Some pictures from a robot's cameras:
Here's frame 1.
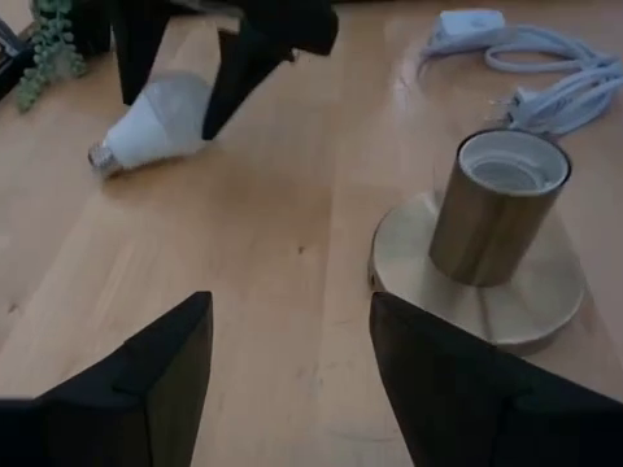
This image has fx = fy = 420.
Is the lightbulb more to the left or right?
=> left
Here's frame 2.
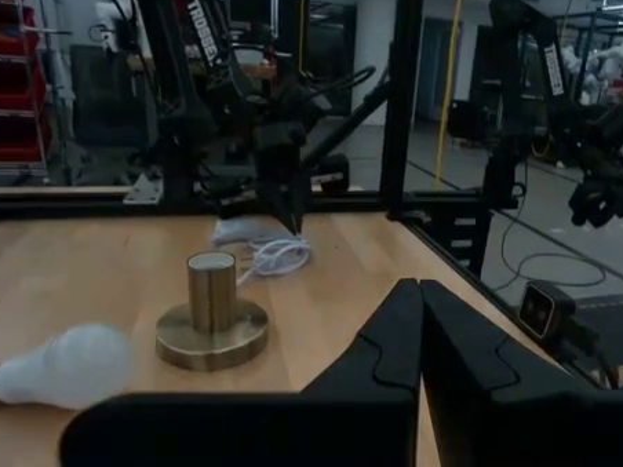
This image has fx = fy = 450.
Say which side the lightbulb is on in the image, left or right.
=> left
